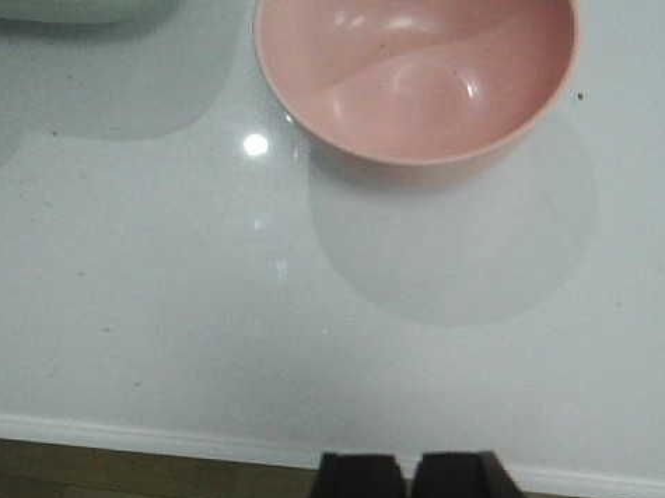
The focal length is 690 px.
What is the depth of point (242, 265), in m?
0.317
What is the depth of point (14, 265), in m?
0.316
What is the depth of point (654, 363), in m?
0.303
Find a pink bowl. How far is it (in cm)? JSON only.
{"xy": [417, 90], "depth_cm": 33.1}
